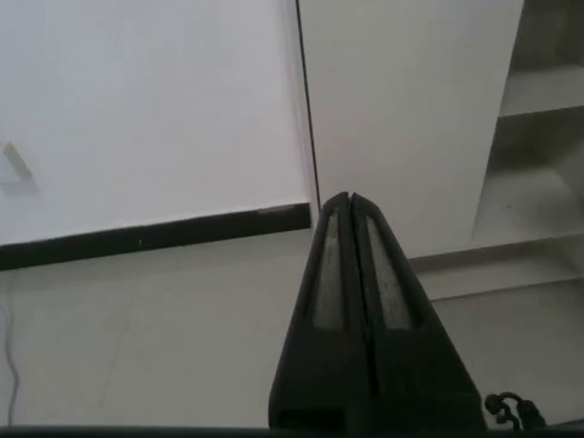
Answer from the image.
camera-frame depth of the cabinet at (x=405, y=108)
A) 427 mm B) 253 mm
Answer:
A)
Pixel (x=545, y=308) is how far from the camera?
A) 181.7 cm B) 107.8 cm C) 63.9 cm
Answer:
C)
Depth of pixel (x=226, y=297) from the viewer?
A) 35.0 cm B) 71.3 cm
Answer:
B)
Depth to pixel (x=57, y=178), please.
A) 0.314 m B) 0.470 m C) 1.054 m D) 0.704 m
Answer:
D)
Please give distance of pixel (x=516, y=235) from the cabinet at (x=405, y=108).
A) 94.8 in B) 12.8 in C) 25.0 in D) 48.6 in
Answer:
B)
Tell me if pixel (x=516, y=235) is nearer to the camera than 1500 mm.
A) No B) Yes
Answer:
B)
